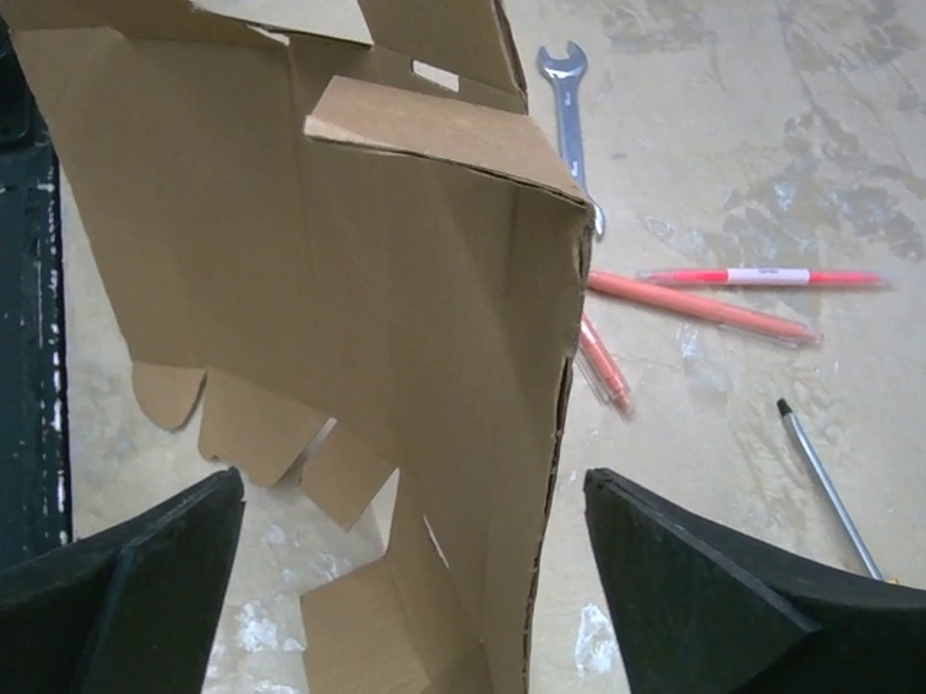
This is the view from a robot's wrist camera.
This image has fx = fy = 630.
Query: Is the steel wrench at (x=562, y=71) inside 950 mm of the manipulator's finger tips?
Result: Yep
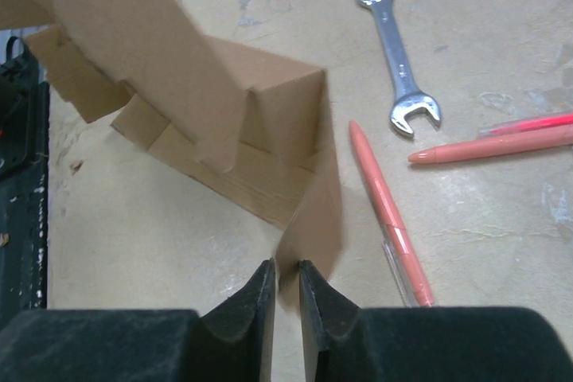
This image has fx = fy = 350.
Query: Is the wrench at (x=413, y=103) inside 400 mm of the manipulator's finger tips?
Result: Yep
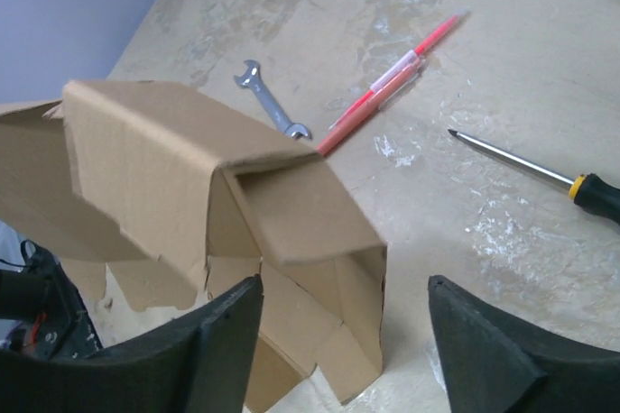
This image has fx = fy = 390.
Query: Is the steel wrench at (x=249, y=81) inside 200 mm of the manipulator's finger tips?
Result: Nope
